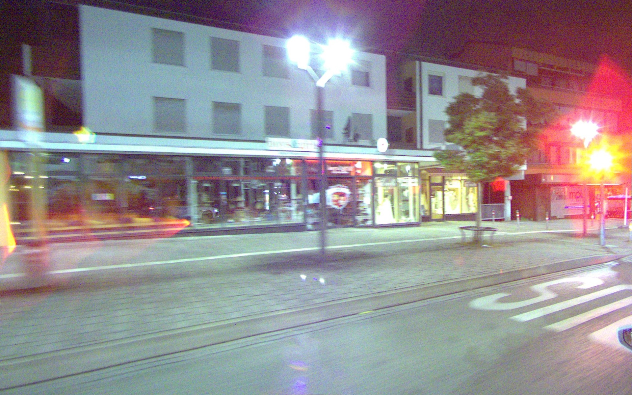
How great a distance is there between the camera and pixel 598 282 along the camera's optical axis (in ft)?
20.3

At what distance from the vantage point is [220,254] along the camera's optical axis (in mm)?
8117

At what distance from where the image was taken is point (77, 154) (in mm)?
10502

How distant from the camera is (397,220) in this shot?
16.0 meters

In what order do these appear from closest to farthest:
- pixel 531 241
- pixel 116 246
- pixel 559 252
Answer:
pixel 559 252 < pixel 116 246 < pixel 531 241

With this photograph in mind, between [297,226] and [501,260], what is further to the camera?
[297,226]

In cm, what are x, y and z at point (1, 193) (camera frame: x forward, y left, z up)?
(950, 928, 19)

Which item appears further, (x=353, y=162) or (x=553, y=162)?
(x=553, y=162)

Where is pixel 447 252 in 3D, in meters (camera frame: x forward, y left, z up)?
(8.77, -3.51, -1.38)

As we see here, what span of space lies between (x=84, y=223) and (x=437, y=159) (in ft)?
40.4

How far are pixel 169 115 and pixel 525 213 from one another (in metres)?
25.7

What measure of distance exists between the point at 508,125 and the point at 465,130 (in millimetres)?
1210

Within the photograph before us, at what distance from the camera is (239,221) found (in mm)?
12665

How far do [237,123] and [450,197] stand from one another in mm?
15936

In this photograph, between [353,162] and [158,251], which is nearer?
[158,251]

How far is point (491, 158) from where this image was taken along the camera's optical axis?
32.6ft

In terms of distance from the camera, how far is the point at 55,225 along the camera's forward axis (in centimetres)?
1038

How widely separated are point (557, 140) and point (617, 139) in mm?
12731

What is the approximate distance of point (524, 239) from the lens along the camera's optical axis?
11884 mm

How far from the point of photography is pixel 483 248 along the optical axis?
9508mm

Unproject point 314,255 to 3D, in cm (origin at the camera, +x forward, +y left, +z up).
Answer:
(826, 9, -136)

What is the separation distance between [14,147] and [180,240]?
5538mm

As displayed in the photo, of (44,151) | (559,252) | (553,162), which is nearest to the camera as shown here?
(559,252)
